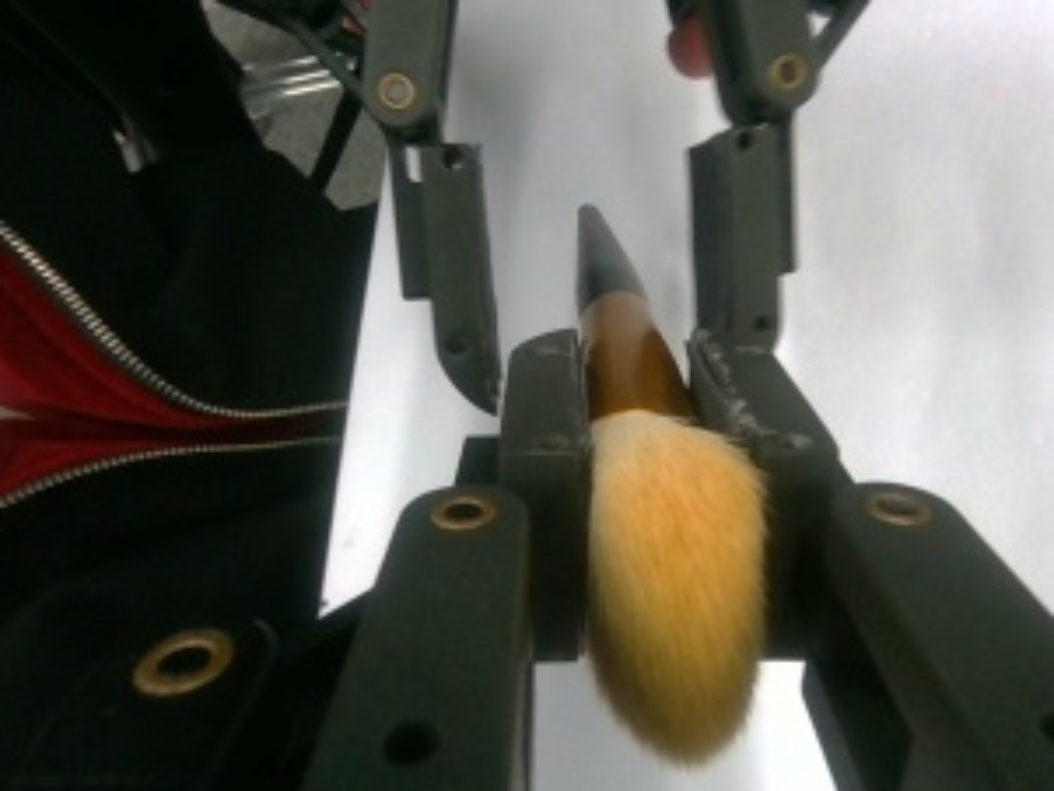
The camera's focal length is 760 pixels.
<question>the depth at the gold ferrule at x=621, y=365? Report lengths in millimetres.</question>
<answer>103 millimetres</answer>
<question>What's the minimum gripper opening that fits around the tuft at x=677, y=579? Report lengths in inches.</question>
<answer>0.7 inches</answer>
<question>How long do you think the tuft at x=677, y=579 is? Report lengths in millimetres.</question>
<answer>35 millimetres</answer>
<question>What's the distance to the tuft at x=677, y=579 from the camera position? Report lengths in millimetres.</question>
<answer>74 millimetres</answer>
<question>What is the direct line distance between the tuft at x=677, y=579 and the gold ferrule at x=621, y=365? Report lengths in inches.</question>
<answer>1.5 inches</answer>
